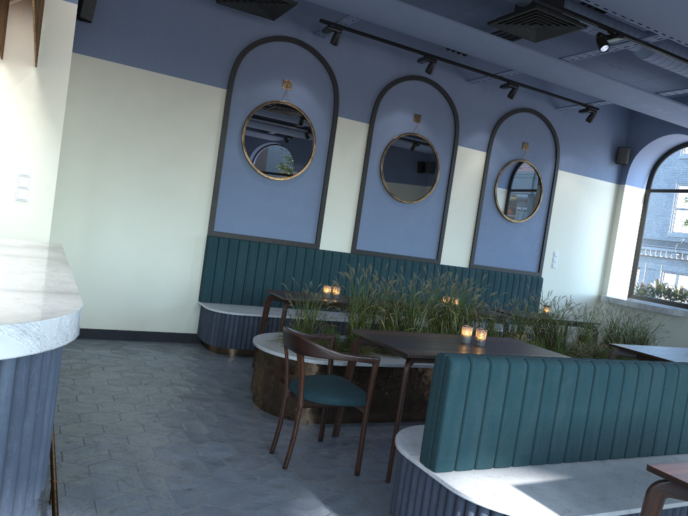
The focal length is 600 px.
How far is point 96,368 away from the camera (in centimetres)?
488

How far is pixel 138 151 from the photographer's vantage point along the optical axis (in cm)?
586

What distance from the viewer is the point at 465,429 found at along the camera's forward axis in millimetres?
2567

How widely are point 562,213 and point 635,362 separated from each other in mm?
5791

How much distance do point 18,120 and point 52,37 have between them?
2.00 feet

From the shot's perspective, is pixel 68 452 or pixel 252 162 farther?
pixel 252 162

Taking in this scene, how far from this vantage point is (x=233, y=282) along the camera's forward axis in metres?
6.37

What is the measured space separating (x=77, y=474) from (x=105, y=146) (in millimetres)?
3595

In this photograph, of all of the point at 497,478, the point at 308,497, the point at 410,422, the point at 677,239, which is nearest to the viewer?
the point at 497,478

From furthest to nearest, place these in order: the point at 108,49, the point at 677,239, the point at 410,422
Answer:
the point at 677,239, the point at 108,49, the point at 410,422

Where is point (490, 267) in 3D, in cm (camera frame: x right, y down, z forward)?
(196, 12, 801)

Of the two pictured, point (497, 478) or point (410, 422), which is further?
point (410, 422)

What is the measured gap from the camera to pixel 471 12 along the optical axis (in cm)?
636

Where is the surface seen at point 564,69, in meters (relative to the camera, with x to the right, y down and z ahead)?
(2.33, -1.99, 6.30)

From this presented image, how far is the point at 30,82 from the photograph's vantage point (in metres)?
4.00

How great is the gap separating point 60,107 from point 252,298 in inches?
117

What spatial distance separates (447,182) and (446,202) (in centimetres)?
26

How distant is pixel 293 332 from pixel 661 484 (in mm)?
1980

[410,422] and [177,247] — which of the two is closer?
[410,422]

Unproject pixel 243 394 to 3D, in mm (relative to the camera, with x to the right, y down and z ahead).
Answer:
(-803, 1088, 4765)

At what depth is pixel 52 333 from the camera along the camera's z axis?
4.79 feet

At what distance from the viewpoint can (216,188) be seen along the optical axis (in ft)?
20.4

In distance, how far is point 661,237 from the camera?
29.0 feet
